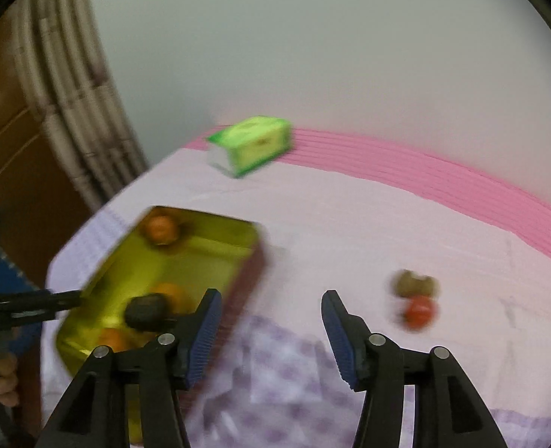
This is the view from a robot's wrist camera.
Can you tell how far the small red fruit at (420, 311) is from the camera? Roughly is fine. Close to 0.15m.
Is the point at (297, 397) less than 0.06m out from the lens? Nope.
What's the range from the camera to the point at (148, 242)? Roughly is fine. The point at (148, 242) sits about 0.28m away.
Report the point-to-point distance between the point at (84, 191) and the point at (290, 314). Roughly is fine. That's roughly 1.16m.
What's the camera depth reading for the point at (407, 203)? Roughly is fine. 0.28m, roughly.
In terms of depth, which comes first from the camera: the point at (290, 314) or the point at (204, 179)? It looks like the point at (290, 314) is nearer.
